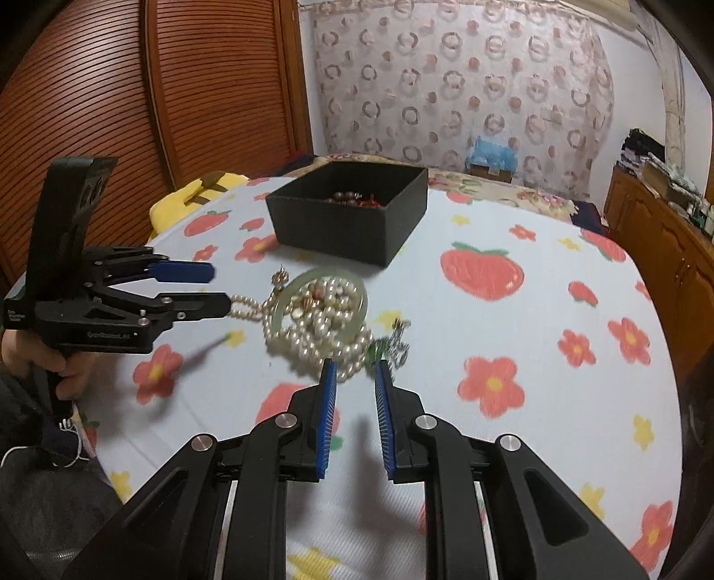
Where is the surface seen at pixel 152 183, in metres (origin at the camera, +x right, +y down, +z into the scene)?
(-0.709, -0.411, 0.697)

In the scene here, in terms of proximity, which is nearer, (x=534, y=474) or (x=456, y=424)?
(x=534, y=474)

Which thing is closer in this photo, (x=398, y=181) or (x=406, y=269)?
(x=406, y=269)

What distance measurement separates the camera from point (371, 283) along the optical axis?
0.22 metres

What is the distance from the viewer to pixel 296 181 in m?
0.28

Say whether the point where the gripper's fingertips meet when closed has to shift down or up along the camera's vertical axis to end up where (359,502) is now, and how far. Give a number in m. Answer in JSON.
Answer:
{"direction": "down", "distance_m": 0.061}

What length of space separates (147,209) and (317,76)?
189.0 centimetres

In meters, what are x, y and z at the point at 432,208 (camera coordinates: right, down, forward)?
(0.095, -0.115, 0.319)

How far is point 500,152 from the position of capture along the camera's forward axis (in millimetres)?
1559

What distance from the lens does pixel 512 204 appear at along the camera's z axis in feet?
3.24

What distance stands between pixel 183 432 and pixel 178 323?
0.11m

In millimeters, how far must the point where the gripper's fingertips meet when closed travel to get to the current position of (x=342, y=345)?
35

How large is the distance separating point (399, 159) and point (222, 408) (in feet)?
7.37

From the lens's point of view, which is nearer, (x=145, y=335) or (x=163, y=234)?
(x=145, y=335)

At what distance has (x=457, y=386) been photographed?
150 millimetres

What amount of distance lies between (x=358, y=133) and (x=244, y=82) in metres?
1.32

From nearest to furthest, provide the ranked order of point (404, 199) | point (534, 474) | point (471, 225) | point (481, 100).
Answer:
point (534, 474) < point (404, 199) < point (471, 225) < point (481, 100)

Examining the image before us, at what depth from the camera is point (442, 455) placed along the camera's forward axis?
0.06 metres

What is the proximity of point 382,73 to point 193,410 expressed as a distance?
89.83 inches

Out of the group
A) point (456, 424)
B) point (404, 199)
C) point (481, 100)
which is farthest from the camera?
point (481, 100)

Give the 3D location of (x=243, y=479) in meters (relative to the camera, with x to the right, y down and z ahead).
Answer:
(-0.027, 0.043, 0.052)

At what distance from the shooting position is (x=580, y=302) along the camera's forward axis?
18.4 centimetres

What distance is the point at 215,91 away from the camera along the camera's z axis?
727 millimetres

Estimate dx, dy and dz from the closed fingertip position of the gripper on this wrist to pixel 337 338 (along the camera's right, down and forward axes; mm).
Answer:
(-12, -14, 35)

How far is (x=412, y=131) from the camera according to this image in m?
1.79

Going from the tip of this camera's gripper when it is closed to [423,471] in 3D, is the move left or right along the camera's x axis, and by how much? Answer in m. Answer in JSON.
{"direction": "right", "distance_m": 0.018}

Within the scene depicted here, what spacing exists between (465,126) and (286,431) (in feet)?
7.13
